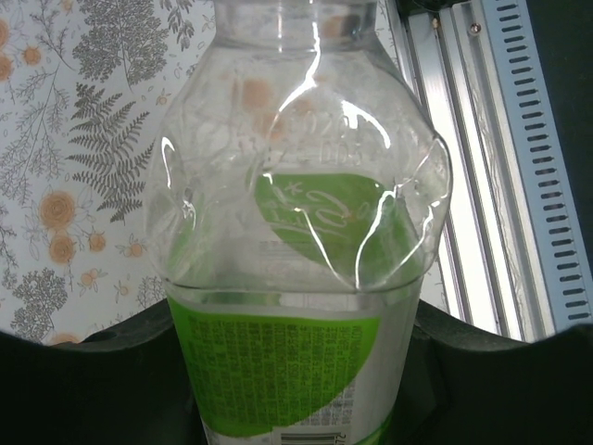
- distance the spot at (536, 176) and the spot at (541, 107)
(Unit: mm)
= 67
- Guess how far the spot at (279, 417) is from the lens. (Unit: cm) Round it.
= 7
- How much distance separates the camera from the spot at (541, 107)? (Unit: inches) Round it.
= 13
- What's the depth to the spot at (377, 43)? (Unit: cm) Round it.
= 35
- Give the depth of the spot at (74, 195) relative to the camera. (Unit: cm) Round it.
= 38
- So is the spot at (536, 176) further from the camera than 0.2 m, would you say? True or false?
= true
